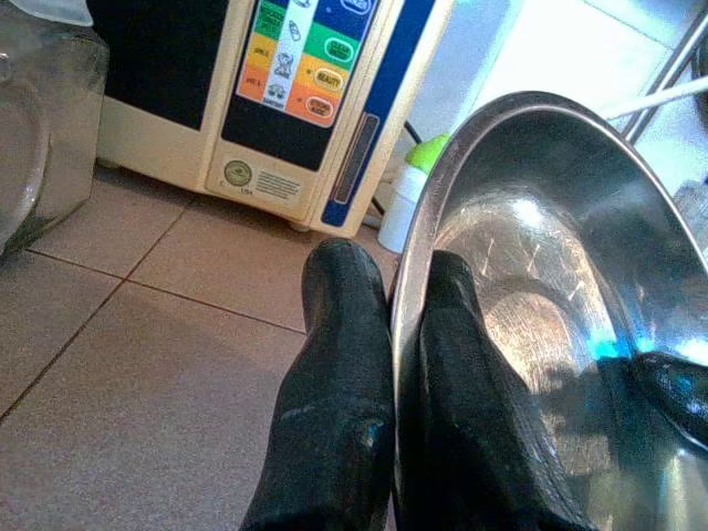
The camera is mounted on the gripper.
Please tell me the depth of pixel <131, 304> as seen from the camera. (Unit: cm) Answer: Somewhere near 23.3 cm.
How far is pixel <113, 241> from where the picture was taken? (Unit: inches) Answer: Roughly 10.6 in.
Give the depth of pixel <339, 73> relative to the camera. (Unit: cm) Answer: It's roughly 29.3 cm from the lens.
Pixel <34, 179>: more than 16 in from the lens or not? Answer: no
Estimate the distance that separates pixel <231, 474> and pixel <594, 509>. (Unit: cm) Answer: Just about 13.4 cm.
